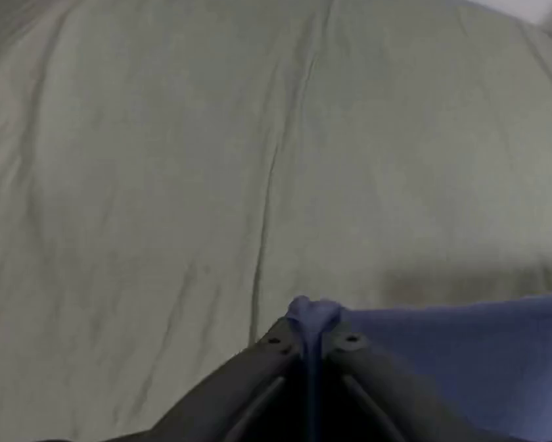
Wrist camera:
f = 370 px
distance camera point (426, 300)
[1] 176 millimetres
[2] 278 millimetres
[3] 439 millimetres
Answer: [2]
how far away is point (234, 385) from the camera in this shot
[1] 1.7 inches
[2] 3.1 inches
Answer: [2]
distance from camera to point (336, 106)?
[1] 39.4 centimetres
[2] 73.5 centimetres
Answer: [1]
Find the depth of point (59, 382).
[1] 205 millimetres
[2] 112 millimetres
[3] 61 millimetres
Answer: [1]
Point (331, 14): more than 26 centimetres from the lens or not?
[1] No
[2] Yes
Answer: [2]
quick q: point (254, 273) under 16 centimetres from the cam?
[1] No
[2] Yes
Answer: [1]
